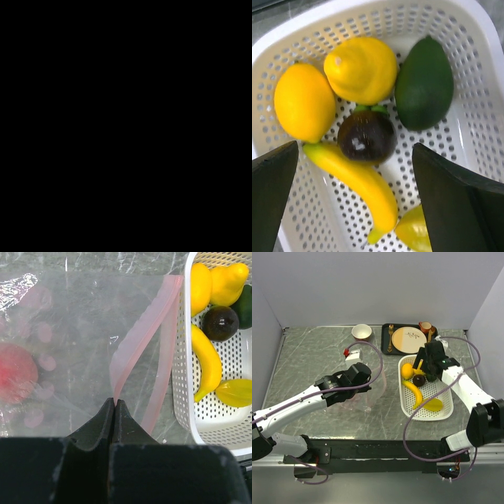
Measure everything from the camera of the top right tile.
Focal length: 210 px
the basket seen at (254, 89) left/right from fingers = left 4 inches
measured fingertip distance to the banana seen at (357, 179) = 4 inches
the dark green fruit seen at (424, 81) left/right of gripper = right
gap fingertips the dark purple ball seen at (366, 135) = 3 inches
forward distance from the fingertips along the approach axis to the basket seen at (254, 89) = 3 inches
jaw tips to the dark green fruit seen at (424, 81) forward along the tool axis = 3 inches
